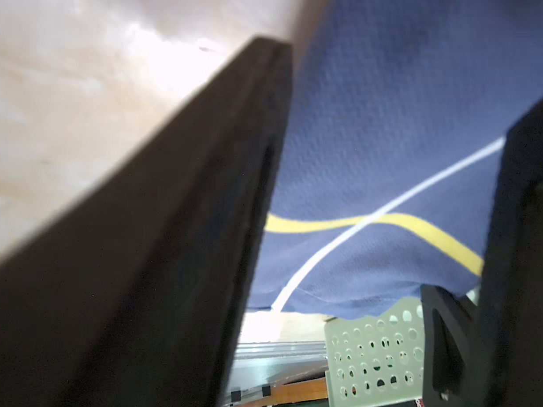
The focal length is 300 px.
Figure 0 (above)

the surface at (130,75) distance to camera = 10 cm
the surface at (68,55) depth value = 9 cm
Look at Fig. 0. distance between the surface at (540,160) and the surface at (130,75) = 12 cm
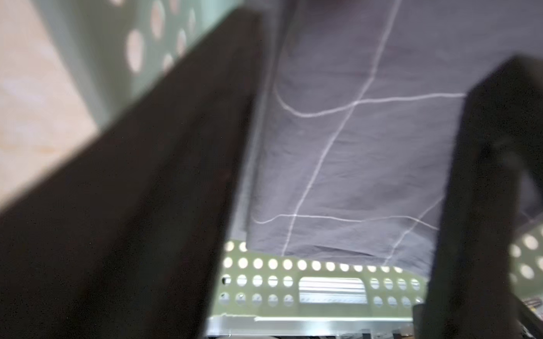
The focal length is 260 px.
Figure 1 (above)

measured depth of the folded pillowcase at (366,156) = 13 cm
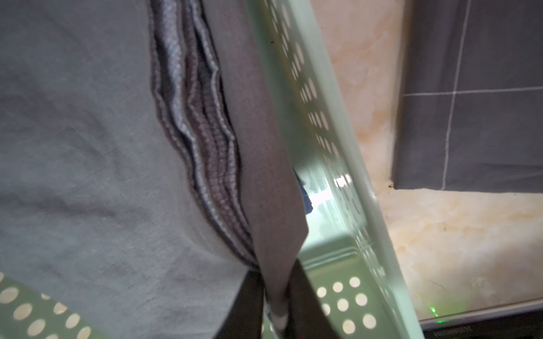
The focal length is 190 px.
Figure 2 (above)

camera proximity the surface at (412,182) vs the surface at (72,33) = The surface at (72,33)
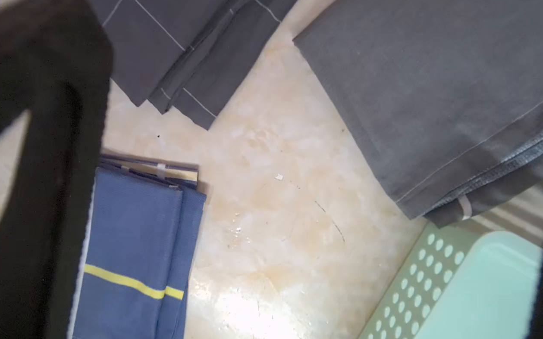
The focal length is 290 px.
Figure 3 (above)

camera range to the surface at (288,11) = 26 cm
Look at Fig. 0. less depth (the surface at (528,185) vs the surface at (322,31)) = The surface at (528,185)
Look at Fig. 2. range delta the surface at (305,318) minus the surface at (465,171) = -8 cm
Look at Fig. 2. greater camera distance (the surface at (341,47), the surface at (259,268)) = The surface at (341,47)
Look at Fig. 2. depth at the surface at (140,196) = 13 cm
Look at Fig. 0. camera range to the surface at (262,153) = 8 cm
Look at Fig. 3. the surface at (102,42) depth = 8 cm
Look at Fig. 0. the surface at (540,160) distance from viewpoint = 7 cm
